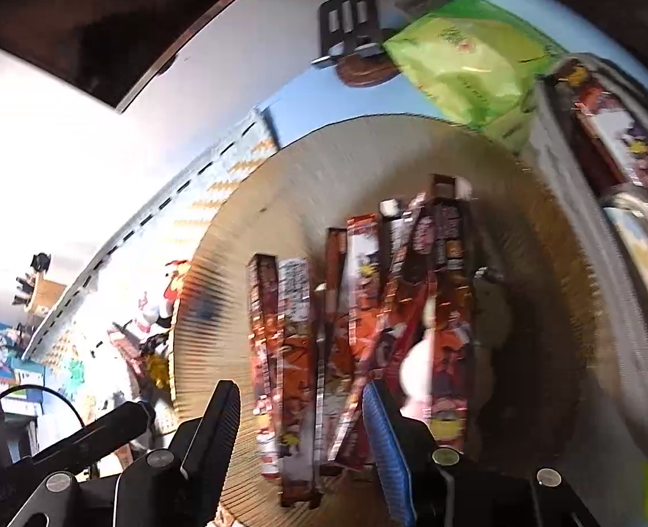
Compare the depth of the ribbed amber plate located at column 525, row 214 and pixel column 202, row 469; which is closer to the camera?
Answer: Pixel column 202, row 469, by the look of it.
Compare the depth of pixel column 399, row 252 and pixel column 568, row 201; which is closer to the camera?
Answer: Pixel column 568, row 201, by the look of it.
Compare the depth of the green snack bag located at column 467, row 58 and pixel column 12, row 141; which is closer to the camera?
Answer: The green snack bag located at column 467, row 58, by the look of it.
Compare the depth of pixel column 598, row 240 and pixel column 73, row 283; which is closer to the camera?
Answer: Pixel column 598, row 240, by the look of it.
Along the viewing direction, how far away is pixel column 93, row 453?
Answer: Looks like 129 millimeters.
